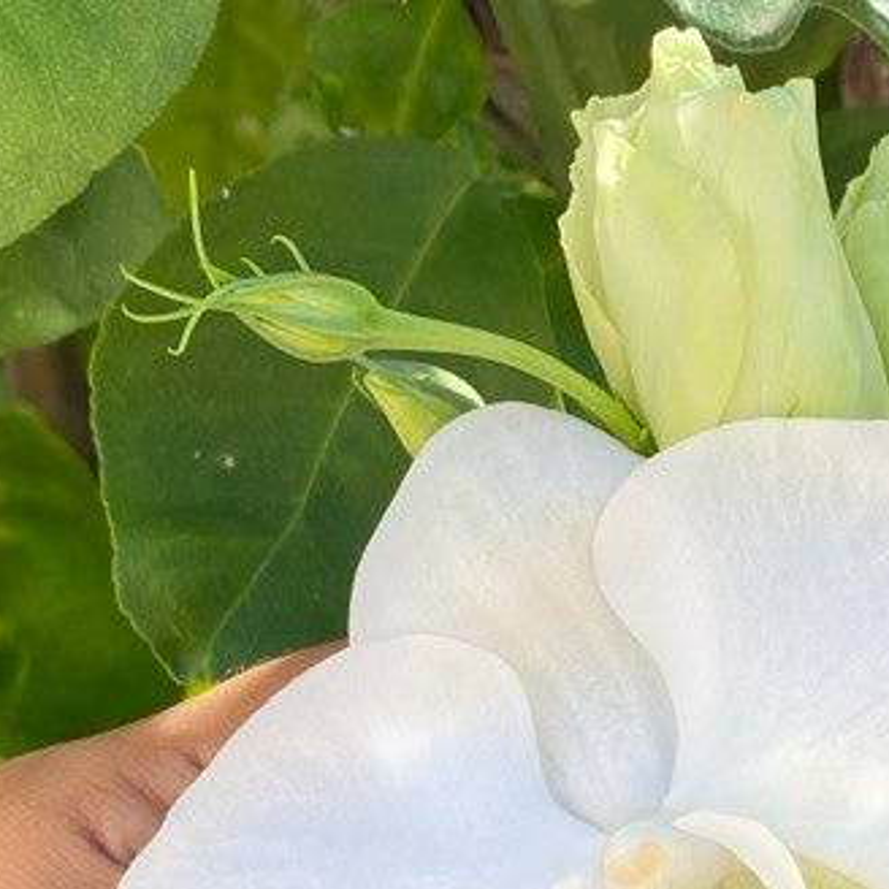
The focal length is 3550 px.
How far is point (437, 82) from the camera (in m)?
0.418
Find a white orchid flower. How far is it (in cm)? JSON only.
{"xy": [659, 860], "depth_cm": 31.8}
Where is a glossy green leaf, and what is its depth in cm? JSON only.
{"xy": [283, 426], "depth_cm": 37.4}
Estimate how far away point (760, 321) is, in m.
0.308
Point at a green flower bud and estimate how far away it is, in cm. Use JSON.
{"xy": [716, 253], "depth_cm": 30.6}
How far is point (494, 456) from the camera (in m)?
0.320
